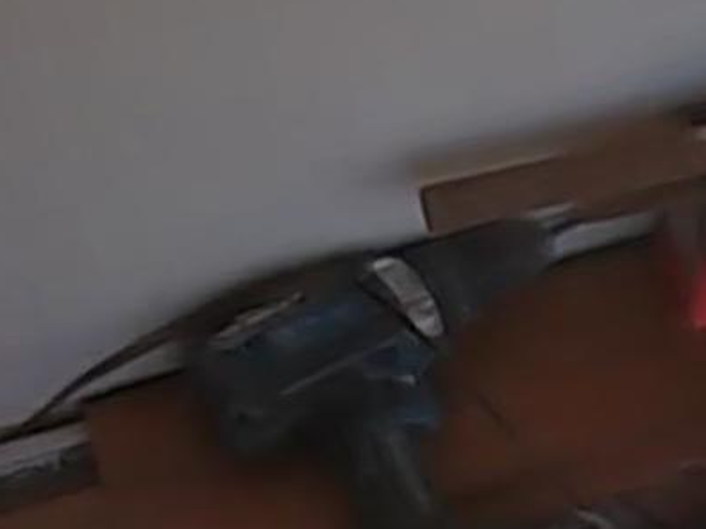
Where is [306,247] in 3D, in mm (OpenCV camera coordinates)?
(-22, -8, 694)

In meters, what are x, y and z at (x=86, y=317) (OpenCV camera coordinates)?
(-0.129, 0.026, 0.696)

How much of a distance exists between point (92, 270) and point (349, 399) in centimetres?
13.8

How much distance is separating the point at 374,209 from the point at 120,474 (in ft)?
0.579

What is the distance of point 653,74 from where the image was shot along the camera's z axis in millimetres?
687

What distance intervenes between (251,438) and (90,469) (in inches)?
3.34

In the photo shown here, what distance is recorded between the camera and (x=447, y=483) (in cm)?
66.3

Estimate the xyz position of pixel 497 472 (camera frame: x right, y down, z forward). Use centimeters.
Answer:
(6.8, 9.8, 66.7)

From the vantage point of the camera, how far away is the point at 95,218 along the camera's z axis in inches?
26.60

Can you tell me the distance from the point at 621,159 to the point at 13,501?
0.330m

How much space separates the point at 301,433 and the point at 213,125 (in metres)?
0.148

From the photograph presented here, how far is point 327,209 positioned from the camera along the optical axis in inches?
26.86

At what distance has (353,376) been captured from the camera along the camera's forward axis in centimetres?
66.7

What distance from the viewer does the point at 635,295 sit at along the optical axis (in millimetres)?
709

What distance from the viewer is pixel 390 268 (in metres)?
0.688

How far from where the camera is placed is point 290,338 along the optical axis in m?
0.667

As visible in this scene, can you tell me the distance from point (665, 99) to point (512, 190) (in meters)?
0.102

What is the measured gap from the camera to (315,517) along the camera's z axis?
651 millimetres
